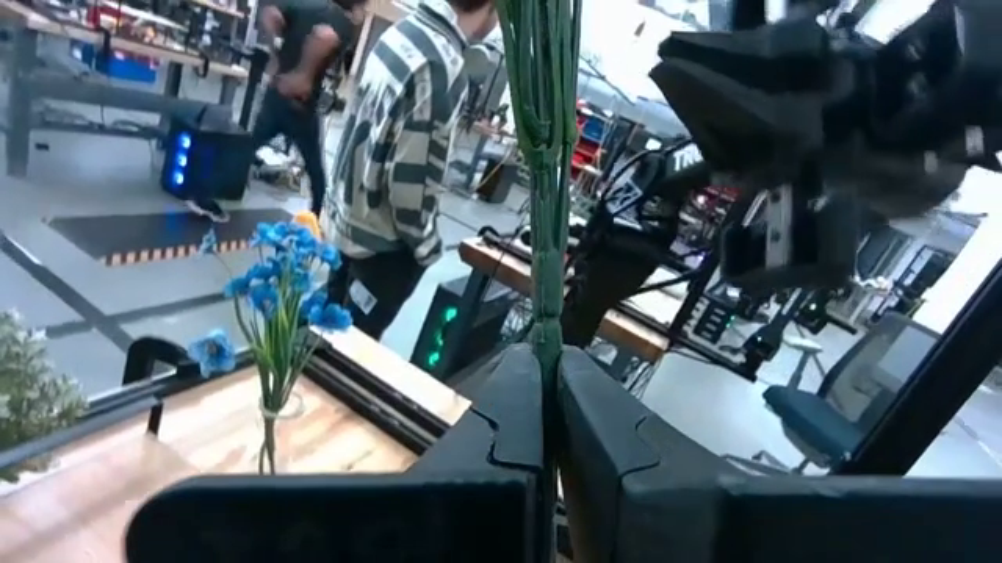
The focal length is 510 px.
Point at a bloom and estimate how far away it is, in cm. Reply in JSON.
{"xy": [210, 351], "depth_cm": 33.9}
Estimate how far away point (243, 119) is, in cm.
355.7
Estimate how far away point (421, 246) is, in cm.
147.7
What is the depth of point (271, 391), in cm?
48.3
